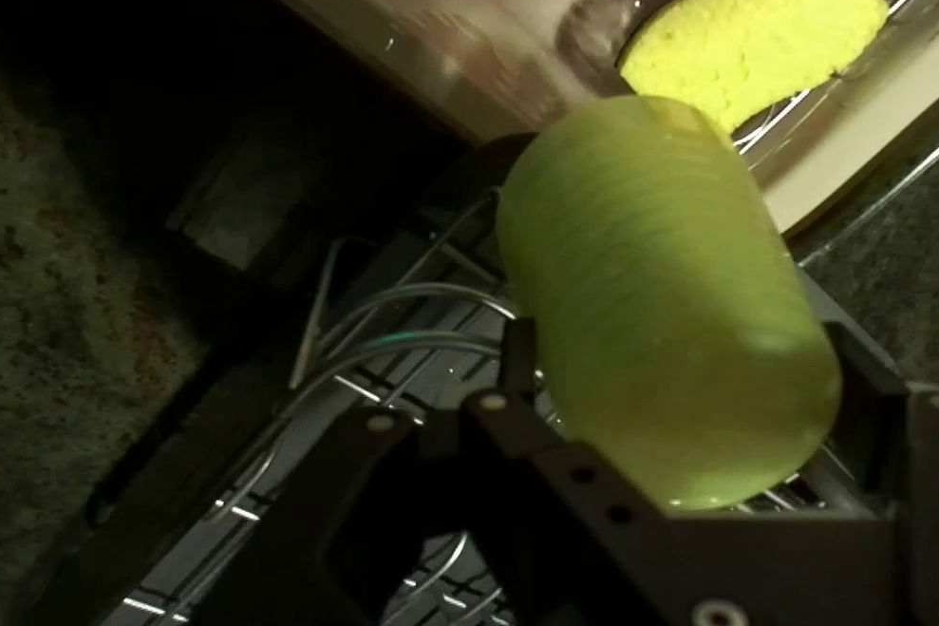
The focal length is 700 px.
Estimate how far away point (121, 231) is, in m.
0.287
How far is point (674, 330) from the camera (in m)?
0.131
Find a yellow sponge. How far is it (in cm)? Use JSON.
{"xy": [748, 43], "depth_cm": 32.7}
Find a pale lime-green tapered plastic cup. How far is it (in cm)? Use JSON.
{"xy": [689, 363], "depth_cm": 13.1}
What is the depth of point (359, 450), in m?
0.107
